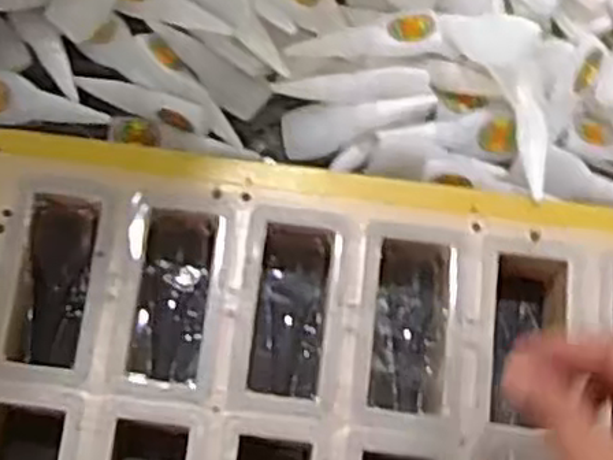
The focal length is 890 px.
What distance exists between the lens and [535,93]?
0.54 meters

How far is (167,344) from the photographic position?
450 mm

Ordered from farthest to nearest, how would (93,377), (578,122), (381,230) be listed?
(578,122) > (381,230) > (93,377)

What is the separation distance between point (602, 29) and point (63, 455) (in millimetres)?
389

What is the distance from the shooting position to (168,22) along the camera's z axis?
0.54m

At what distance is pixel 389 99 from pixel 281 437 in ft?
0.65

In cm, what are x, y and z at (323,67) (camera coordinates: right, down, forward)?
(0.8, -9.1, 52.9)

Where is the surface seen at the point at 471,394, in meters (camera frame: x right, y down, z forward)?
(0.083, 0.084, 0.453)

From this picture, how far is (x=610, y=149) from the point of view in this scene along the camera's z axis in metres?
0.54

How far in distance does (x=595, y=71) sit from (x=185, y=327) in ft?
0.91

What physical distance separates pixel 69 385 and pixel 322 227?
15.6cm

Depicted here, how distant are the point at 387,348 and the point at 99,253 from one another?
0.16 m

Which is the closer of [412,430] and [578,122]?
[412,430]

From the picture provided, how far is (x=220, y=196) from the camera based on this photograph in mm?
479

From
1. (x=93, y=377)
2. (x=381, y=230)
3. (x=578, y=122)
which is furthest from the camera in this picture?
(x=578, y=122)

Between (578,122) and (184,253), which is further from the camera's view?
(578,122)

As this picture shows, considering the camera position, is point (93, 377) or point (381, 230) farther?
point (381, 230)

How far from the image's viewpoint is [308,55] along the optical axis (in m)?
0.53

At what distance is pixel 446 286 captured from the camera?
0.47 m

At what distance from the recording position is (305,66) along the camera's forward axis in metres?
0.53

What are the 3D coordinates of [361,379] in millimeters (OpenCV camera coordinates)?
(28, 77, 452)

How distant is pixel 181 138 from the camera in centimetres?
51.6

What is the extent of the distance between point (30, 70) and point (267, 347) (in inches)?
8.67
